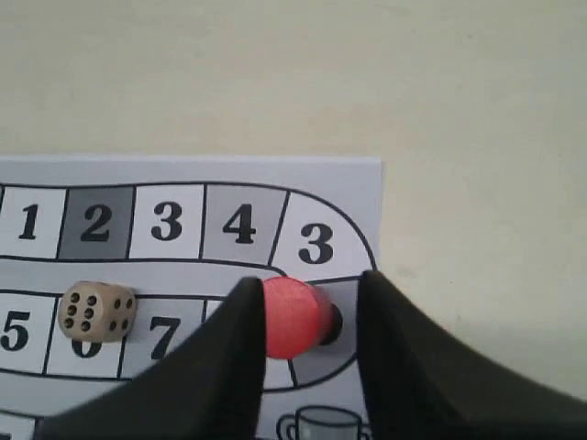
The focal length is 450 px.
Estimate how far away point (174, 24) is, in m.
0.302
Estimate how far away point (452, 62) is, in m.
0.262
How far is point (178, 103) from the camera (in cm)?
28.7
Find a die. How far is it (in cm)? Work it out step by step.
Location: (96, 311)
Edge pixels: (91, 342), (101, 283)
Size in the image = sqrt((101 - 91)**2 + (342 - 283)**2) = 60 px
Actual size ~ 3.1 cm
Depth = focal length * actual size / size in the image = 450 * 3.1 / 60 = 23.2 cm
